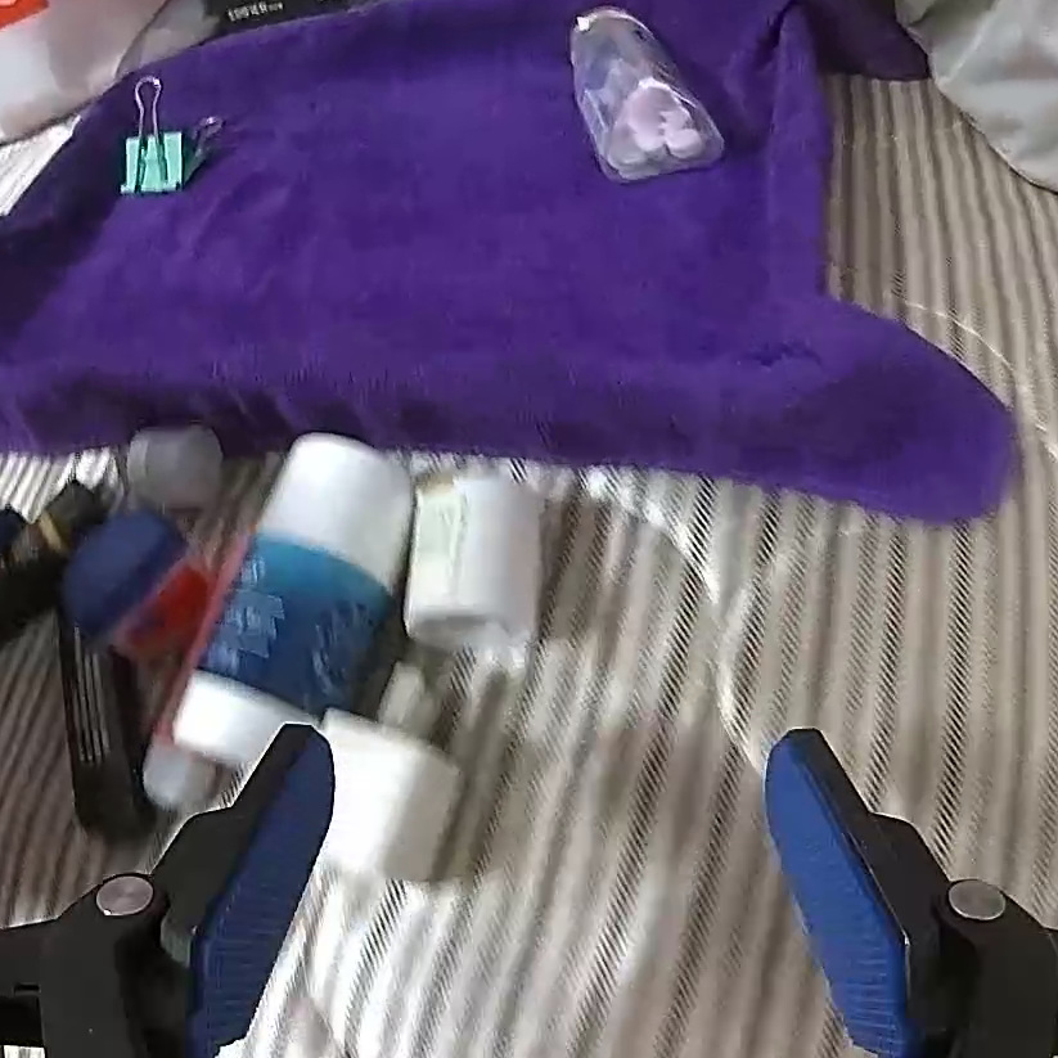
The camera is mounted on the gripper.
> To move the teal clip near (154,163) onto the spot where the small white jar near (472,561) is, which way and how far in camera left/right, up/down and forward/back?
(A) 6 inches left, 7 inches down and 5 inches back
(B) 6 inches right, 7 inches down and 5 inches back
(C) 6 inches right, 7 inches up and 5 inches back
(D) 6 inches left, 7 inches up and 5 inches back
B
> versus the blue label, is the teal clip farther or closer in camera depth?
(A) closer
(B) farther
B
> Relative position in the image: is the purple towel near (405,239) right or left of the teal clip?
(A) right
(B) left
A
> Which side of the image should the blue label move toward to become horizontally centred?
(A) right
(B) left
A
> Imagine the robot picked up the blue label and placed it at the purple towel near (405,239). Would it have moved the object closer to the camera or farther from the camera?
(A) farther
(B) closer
A
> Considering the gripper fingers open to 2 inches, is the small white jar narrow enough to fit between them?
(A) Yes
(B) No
A
